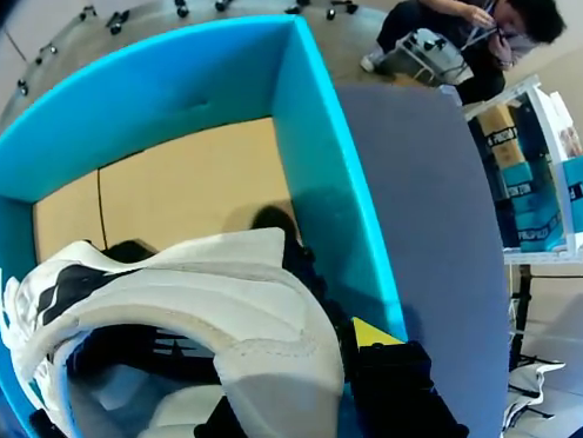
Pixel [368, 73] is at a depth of 123.8 cm.
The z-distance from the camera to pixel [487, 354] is 26.7 cm.
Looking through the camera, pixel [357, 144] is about 27.3 cm away.
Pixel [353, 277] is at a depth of 14.0 cm.
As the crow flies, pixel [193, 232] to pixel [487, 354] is 46.6 cm.
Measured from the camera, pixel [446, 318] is 26.3 cm away.
